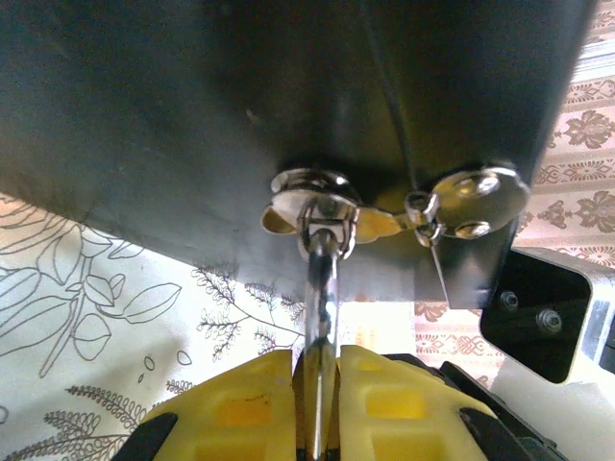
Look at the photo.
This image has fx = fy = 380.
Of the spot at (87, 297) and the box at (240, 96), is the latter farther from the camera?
no

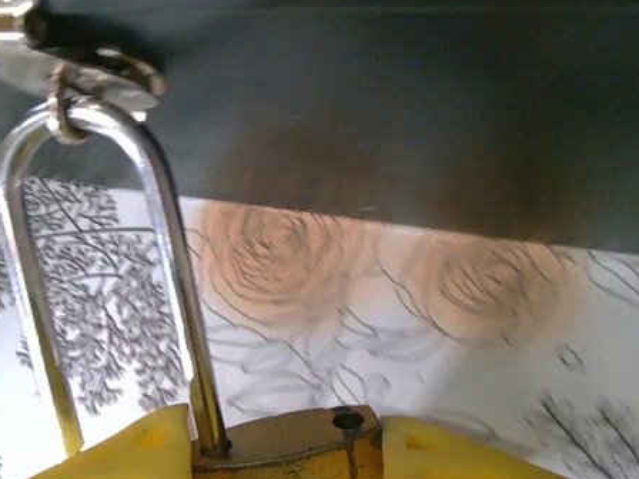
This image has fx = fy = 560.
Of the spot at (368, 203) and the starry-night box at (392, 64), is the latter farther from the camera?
no

